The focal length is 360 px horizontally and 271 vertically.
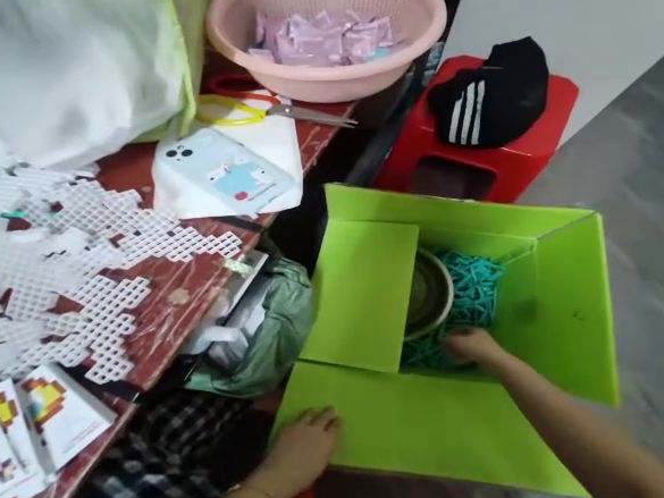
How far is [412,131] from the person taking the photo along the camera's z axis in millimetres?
654

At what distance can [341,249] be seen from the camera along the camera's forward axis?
659 mm

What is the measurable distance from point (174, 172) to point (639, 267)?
1205 mm

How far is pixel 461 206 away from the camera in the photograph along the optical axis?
1.789ft

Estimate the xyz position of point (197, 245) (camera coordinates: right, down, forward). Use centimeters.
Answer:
(-13.4, -0.6, 36.3)

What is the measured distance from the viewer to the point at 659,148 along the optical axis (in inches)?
41.25

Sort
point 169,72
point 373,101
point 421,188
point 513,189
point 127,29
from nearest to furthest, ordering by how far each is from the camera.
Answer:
point 127,29 → point 169,72 → point 513,189 → point 373,101 → point 421,188

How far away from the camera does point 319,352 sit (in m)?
0.624

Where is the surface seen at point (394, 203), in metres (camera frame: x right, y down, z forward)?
(0.101, -0.097, 0.577)

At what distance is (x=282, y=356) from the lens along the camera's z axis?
0.597 m

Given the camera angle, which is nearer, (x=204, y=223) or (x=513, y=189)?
(x=204, y=223)

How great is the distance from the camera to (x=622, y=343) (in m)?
0.931

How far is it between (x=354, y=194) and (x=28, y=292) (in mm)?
434

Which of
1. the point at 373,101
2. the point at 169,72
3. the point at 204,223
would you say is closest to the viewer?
the point at 169,72

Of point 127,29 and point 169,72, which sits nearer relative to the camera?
point 127,29

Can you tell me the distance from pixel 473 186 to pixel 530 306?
0.590 m

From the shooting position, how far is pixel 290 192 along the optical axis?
382mm

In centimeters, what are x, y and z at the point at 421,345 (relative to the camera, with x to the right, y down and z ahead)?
(20.7, 29.3, 84.8)

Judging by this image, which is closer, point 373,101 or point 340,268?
point 340,268

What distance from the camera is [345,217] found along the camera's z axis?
644 mm

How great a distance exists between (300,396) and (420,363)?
14.37 inches

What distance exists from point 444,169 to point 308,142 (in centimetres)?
82.5

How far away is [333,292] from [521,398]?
0.337 meters
